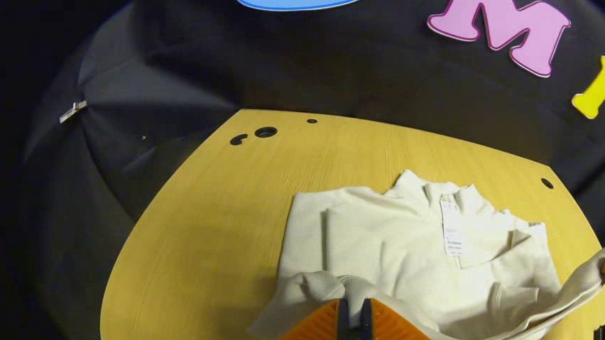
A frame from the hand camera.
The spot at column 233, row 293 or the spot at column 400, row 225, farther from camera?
The spot at column 400, row 225 is the farther one.

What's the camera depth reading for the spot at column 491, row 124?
The depth is 17.4 inches.

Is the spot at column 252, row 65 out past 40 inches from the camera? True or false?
False.

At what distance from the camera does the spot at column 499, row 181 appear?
The depth is 15.4 inches.

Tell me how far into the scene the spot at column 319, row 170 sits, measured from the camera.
Looks like 16.6 inches.

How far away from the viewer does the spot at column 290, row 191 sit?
14.9 inches or so.

